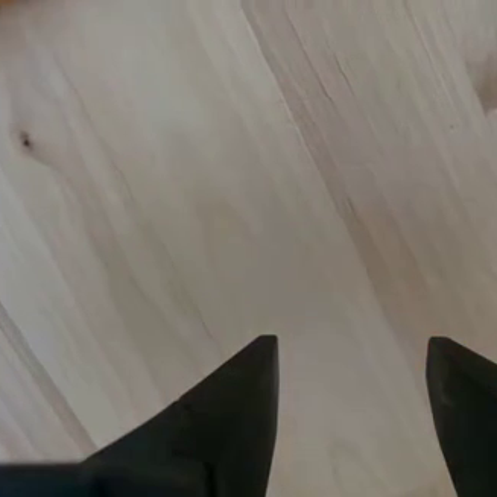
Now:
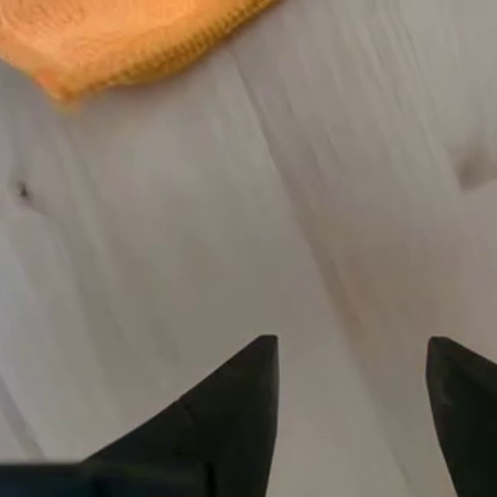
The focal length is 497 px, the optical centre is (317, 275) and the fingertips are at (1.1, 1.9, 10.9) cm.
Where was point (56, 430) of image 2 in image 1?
[93, 403]
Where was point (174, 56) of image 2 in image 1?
out of view
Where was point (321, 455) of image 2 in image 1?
[350, 408]
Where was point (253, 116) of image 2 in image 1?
[255, 45]
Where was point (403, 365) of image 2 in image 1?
[432, 313]
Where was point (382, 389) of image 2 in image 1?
[411, 340]
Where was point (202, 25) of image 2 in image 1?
out of view
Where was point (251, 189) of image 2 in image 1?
[261, 129]
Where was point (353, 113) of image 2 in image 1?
[363, 35]
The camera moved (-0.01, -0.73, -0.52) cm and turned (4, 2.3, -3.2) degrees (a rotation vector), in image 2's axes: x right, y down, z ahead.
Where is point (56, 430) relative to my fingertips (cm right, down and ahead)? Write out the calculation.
Match in image 1: (93, 403)
Lens distortion: small
Corrected for the turn = (93, 403) rotated by (-4, -2.3, 3.2) degrees = (56, 430)
Parallax in x = 56 − 56 = 0 px, too small to triangulate
Depth ≈ 14.1 cm
Right of the camera = (x − centre x) × depth / focal length = (56 − 317) × 14.1 / 497 = -7.4 cm
Down from the camera = (y − centre y) × depth / focal length = (430 − 275) × 14.1 / 497 = 4.4 cm
From the fingertips = (right, down, depth) − fingertips = (-7.4, 4.4, 14.1) − (1.1, 1.9, 10.9) = (-8.5, 2.5, 3.2) cm
Between the fingers? no
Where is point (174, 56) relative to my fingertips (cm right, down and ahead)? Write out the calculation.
Match in image 1: out of view, so can't triangulate
Depth ≈ 12.2 cm
Right of the camera = (x − centre x) × depth / focal length = (174 − 317) × 12.2 / 497 = -3.5 cm
Down from the camera = (y − centre y) × depth / focal length = (56 − 275) × 12.2 / 497 = -5.4 cm
From the fingertips = (right, down, depth) − fingertips = (-3.5, -5.4, 12.2) − (1.1, 1.9, 10.9) = (-4.6, -7.3, 1.3) cm
Between the fingers? no
